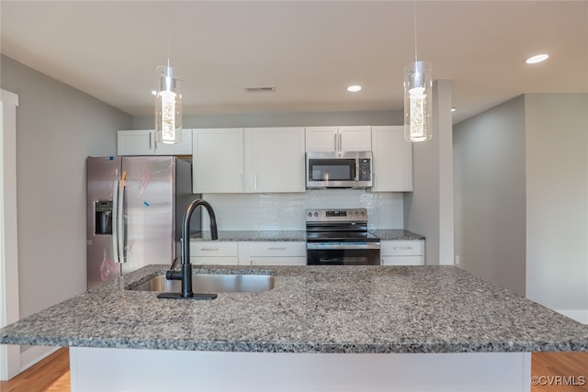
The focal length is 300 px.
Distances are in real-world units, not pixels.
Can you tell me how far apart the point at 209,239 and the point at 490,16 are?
290 centimetres

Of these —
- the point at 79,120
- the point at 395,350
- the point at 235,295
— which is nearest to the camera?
the point at 395,350

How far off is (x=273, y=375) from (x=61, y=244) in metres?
2.54

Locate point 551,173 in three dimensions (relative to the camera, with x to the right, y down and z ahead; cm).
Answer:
(264, -24, 307)

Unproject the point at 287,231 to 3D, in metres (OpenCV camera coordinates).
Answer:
(-0.08, 0.43, 3.61)

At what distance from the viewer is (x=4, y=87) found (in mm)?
2146

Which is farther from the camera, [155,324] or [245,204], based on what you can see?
[245,204]

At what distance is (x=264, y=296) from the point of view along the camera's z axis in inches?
45.6

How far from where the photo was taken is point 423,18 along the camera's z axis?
5.74ft

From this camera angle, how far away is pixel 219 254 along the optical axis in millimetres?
3088

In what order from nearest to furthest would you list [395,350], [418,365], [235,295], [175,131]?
1. [395,350]
2. [418,365]
3. [235,295]
4. [175,131]

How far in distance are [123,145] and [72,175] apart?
2.55ft

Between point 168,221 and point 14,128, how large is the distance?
51.5 inches

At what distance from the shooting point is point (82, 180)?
2.87 metres

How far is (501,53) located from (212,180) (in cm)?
286

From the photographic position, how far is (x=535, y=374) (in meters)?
2.21

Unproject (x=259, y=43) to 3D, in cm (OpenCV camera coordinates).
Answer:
(-23, -103, 202)

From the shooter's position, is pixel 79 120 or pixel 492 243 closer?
pixel 79 120

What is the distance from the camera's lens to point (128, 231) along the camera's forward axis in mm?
2842

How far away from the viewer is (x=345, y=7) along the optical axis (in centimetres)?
164

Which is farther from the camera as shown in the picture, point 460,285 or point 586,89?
point 586,89

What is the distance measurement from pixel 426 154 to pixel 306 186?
1.27 metres

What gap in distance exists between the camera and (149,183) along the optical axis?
9.37 ft
